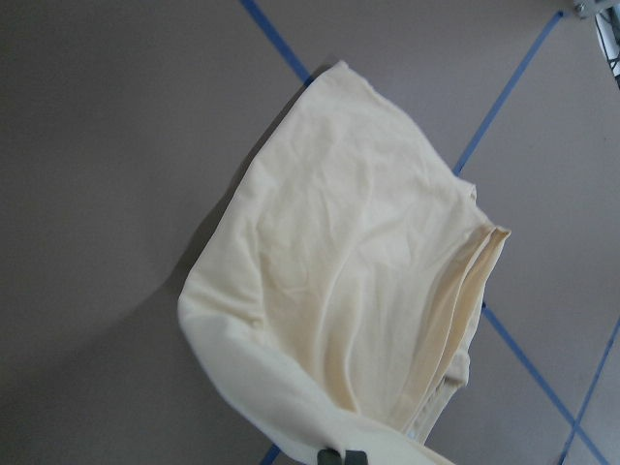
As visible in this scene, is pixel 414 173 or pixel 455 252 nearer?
pixel 414 173

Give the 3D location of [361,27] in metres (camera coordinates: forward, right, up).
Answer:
(0.402, 0.046, 0.185)

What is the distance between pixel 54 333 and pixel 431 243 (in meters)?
0.32

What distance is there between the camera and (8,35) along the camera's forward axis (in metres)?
0.26

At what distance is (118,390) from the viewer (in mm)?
291

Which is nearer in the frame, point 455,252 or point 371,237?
point 371,237

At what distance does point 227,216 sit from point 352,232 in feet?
0.37

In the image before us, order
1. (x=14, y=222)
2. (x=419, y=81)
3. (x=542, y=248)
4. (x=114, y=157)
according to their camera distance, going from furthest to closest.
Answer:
(x=542, y=248)
(x=419, y=81)
(x=114, y=157)
(x=14, y=222)

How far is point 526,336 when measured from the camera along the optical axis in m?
0.53

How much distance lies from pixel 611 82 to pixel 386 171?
0.48m

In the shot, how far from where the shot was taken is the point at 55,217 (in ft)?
0.90

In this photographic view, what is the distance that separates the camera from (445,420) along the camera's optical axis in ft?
1.49

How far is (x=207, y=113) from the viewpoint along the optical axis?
0.33 meters

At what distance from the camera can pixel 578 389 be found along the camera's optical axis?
59.4 cm

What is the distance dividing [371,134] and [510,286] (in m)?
0.26

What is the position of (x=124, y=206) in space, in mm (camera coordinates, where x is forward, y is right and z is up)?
(295, -122, 19)

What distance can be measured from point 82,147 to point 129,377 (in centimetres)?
15.1

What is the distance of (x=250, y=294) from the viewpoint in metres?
0.33

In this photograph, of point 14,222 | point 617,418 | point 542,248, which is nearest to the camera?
point 14,222

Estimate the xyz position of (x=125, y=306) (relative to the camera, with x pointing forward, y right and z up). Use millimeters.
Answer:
(294, -121, -47)

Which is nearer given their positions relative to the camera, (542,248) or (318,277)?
(318,277)

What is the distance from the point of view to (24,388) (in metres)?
0.26

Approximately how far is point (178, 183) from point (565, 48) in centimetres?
54.4
